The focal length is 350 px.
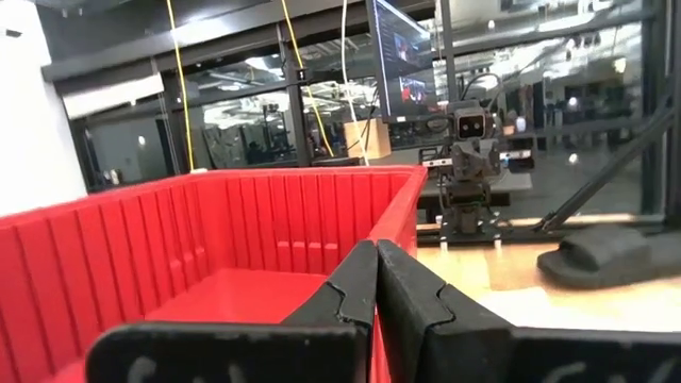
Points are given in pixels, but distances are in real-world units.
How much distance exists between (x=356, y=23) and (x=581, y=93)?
216.4cm

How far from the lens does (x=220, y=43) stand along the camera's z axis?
3.214 metres

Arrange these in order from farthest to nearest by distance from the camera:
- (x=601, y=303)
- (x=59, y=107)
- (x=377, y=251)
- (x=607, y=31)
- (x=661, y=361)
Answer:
1. (x=59, y=107)
2. (x=607, y=31)
3. (x=601, y=303)
4. (x=377, y=251)
5. (x=661, y=361)

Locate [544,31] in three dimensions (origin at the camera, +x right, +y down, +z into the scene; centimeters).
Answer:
(178.5, -145.9, 303.6)

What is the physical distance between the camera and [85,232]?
0.449m

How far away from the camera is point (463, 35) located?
124.82 inches

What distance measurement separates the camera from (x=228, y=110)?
399.3 centimetres

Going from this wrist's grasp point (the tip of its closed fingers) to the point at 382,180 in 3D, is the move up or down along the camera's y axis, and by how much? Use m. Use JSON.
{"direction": "up", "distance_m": 0.045}

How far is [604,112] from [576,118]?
0.737ft

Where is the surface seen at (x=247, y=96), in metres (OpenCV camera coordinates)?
(-1.044, -1.072, 3.726)

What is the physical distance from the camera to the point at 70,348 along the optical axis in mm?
422

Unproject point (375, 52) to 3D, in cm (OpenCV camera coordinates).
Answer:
(8.9, -40.2, 97.0)

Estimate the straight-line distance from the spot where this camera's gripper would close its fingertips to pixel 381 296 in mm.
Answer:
20

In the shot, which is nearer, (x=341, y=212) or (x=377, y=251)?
(x=377, y=251)

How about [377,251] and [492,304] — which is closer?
[377,251]

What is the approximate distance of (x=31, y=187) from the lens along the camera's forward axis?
3.754 metres

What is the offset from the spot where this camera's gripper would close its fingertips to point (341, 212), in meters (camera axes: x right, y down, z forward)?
(-0.015, 0.012, 0.518)

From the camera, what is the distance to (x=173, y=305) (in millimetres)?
568

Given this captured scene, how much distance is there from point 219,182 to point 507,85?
3241 mm

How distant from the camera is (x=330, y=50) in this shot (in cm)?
263.0

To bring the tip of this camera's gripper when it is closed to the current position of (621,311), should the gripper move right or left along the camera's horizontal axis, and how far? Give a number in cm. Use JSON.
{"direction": "right", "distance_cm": 35.3}

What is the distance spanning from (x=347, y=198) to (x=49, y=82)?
16.458ft

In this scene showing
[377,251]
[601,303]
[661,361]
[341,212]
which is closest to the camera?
[661,361]

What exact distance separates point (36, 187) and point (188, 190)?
445.6 centimetres

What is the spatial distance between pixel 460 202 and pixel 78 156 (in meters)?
5.113

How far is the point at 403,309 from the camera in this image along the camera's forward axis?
0.237ft

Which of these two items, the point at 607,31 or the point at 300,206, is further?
the point at 607,31
